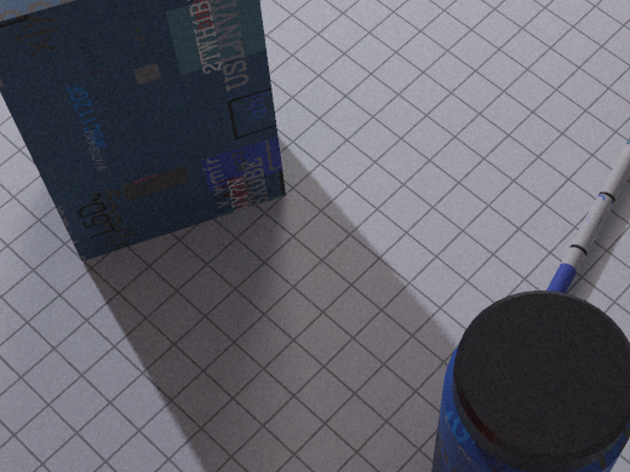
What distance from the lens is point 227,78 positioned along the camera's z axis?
44.3 cm

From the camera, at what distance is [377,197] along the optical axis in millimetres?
527

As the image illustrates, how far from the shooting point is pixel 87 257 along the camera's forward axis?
1.693 feet

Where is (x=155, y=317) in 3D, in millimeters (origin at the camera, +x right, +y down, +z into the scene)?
(-69, 35, 503)

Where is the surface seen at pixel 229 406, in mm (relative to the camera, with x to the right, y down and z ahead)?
(-35, 71, 482)

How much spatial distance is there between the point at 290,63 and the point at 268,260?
109 millimetres

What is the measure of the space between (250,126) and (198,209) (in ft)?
0.189

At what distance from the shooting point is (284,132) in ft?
1.795

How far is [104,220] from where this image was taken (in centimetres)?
49.6

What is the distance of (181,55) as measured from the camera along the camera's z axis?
0.423 meters

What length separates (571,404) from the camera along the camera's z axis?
34.3 cm

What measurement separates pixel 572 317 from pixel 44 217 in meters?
0.269

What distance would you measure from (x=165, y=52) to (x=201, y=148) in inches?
2.55

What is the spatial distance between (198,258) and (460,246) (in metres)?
0.117

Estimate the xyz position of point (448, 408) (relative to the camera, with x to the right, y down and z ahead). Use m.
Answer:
(0.042, 0.055, 0.364)

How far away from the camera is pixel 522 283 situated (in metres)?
0.503

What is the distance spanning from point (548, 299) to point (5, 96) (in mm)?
200

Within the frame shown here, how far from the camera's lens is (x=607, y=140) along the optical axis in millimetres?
537
